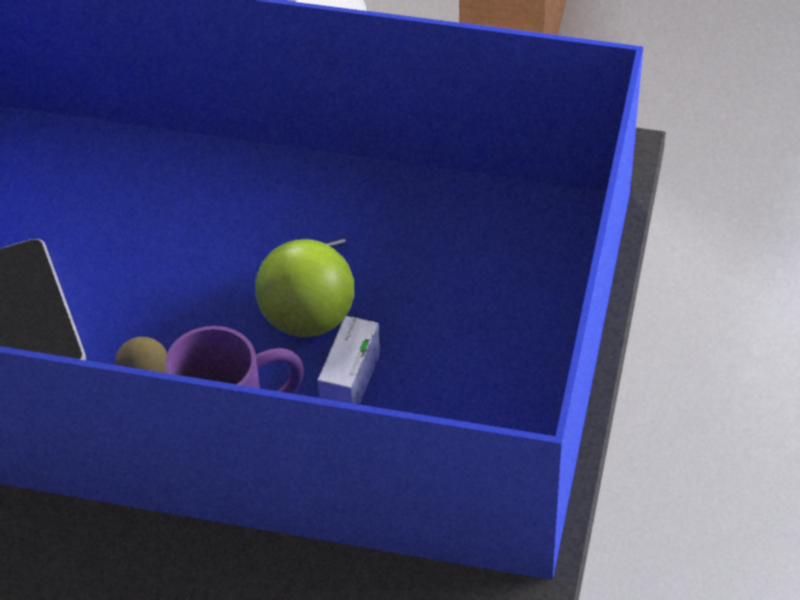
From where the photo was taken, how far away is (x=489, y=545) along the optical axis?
142.2 cm

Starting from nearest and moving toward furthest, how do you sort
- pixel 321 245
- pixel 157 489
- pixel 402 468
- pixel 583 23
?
pixel 402 468 → pixel 157 489 → pixel 321 245 → pixel 583 23

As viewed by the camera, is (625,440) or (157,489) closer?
(157,489)

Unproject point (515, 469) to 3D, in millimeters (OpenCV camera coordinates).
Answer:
(79, 117, 1343)

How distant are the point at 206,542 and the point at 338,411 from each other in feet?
0.646

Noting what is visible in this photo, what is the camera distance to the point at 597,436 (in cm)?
152.2

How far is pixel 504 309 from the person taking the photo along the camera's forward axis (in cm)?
160.4

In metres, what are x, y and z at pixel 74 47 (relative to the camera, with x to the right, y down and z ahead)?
(-0.283, -0.219, 1.697)

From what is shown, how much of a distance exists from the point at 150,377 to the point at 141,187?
1.260 ft

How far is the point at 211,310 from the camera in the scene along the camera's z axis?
63.43 inches

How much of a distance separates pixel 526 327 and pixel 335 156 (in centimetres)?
25.5

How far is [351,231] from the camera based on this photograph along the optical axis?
1665 millimetres

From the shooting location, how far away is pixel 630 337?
2.632 meters

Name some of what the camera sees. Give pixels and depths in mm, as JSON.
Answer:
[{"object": "phone", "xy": [34, 303], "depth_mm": 1610}]

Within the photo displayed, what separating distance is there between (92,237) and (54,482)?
26.3 centimetres

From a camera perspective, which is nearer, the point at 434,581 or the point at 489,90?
the point at 434,581

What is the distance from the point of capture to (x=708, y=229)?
2.755 metres

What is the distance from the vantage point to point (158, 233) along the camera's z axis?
1.668 meters
